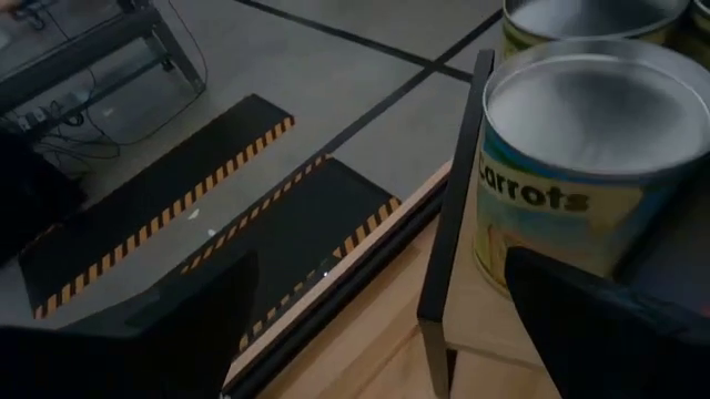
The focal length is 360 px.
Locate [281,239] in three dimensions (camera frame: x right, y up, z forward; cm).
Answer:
(-31.4, -15.3, 148.1)

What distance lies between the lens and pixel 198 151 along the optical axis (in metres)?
1.98

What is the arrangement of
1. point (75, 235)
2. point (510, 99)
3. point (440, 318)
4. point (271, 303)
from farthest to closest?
point (75, 235)
point (271, 303)
point (440, 318)
point (510, 99)

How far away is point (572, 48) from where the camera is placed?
0.423 ft

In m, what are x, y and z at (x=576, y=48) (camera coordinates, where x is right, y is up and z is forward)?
(0.079, 0.056, 0.129)

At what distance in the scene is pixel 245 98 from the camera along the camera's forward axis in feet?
7.27

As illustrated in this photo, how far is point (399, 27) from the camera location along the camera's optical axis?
93.98 inches

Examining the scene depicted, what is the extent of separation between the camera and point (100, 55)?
6.361 feet

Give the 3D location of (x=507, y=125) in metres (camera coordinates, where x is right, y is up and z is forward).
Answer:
(0.050, 0.026, 0.119)

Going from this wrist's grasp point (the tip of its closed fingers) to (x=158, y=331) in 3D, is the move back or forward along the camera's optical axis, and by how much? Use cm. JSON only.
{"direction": "back", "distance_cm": 5.1}

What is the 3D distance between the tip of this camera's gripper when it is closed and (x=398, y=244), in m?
0.26

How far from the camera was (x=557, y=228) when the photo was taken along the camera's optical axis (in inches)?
4.68

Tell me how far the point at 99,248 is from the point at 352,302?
1.78 metres

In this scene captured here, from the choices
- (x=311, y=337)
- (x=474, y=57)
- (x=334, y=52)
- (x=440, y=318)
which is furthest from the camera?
(x=334, y=52)

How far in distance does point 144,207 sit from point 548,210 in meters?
2.01

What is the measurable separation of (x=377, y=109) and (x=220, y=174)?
0.88 metres

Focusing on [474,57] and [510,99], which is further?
[474,57]

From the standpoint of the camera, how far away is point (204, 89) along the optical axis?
239.8 centimetres

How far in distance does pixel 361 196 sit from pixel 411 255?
3.840 feet

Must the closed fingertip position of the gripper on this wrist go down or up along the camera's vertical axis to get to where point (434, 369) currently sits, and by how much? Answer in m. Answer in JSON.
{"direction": "down", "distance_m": 0.081}

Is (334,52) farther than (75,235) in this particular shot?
Yes

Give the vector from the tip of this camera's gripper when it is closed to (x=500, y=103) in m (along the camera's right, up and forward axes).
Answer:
(0.041, 0.054, 0.017)

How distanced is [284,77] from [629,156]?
7.806ft

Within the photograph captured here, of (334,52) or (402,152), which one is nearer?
(402,152)

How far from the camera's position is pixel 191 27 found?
10.087 feet

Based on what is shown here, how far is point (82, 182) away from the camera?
202.0cm

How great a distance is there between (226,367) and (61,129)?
3.00m
